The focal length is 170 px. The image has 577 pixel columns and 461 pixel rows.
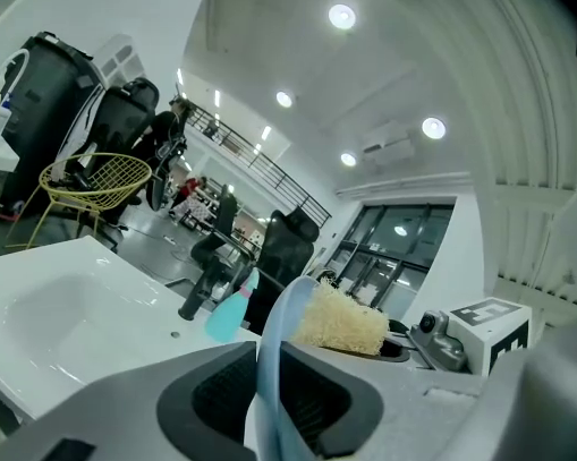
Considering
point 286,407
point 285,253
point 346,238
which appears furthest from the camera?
point 346,238

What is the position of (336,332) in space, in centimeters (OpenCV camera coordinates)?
(3.9, 7.8, 11.8)

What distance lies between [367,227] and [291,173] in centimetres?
317.4

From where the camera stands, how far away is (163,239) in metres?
2.07

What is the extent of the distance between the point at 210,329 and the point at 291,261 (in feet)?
2.94

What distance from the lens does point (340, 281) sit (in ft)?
16.01

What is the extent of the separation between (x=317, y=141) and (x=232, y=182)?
336.3 centimetres

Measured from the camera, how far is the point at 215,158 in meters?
5.10

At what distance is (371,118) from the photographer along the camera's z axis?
433.5 cm

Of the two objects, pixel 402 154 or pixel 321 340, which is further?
pixel 402 154

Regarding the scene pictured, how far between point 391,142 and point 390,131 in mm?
286

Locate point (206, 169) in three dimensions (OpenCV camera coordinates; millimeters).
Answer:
(-2582, -2059, 5137)

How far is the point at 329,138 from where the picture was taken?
5.80 meters

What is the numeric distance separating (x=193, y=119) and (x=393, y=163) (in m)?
6.50

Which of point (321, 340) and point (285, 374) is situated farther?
point (321, 340)

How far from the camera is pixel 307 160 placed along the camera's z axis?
626.6 centimetres

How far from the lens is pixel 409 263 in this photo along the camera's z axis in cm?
367.6

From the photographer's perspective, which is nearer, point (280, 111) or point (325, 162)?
point (280, 111)

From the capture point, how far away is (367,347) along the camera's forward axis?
115 mm

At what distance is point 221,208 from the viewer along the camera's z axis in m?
1.22

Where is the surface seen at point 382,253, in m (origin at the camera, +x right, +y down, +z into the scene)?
(2.540, 0.552, 4.381)

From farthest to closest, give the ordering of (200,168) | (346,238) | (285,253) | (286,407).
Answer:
(346,238)
(200,168)
(285,253)
(286,407)

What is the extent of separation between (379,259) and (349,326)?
196.27 inches
